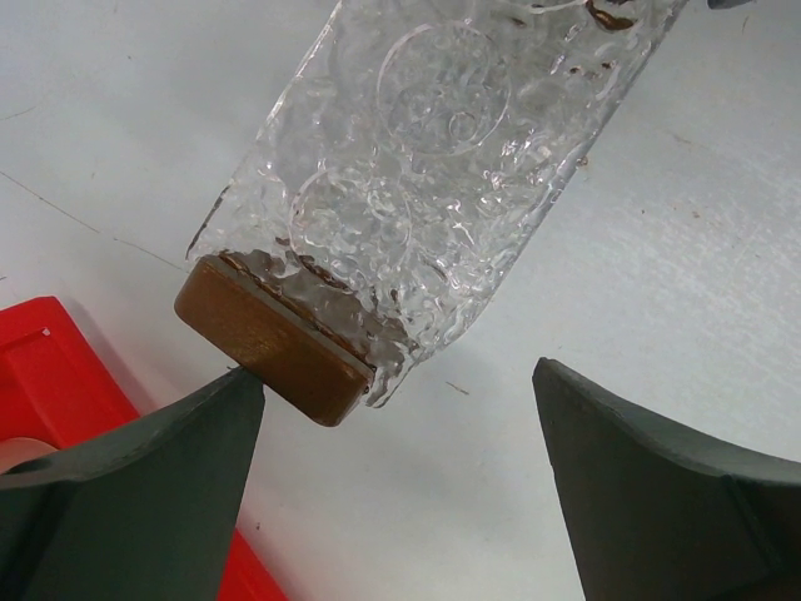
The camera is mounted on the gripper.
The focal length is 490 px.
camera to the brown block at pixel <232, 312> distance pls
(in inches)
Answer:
5.2 inches.
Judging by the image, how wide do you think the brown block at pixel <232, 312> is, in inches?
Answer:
0.8 inches.
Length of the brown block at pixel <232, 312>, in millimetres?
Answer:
57 millimetres.
